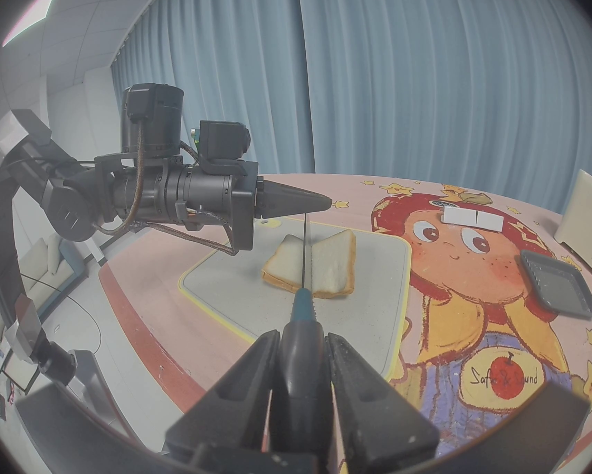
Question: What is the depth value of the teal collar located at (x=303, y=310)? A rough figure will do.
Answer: 9 centimeters

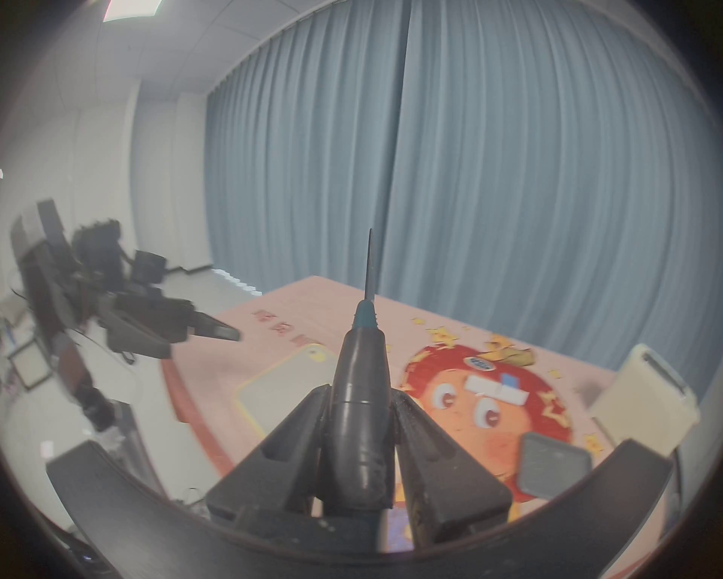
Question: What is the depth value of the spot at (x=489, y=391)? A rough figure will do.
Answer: 29 centimeters

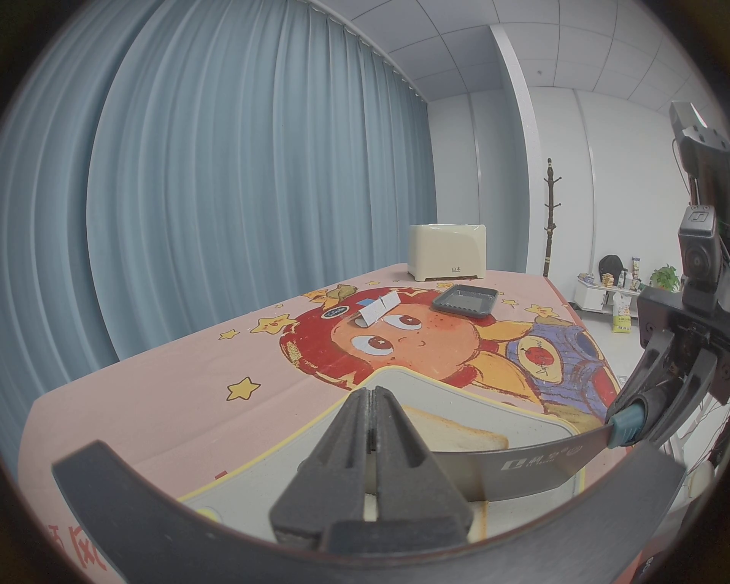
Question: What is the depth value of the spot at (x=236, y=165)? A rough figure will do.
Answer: 68 centimeters

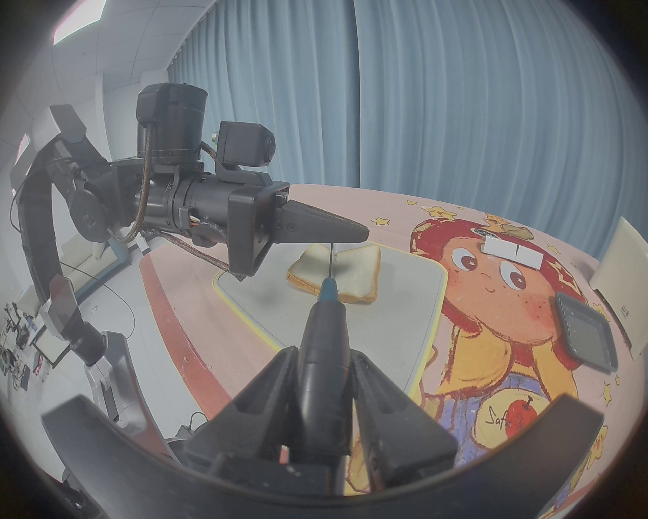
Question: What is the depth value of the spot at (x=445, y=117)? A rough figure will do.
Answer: 57 centimeters

